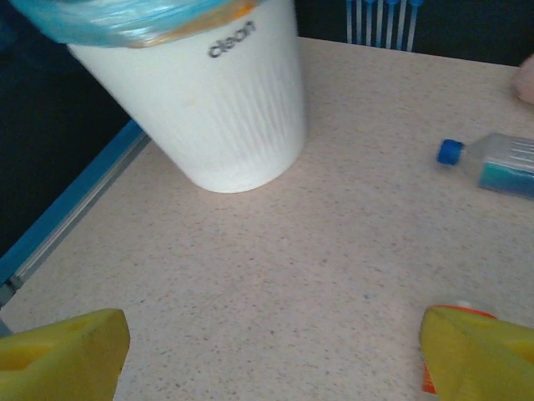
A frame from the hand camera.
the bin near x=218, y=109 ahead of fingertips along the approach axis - 0.285 m.
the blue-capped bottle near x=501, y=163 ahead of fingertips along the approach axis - 0.277 m.
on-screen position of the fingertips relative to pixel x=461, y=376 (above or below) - Above.
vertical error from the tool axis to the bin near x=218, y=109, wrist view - 0.009 m up.
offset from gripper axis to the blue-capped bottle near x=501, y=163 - 0.257 m right / 0.047 m down.
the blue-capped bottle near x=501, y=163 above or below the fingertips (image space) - Above.
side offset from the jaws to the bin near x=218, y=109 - 0.056 m left.
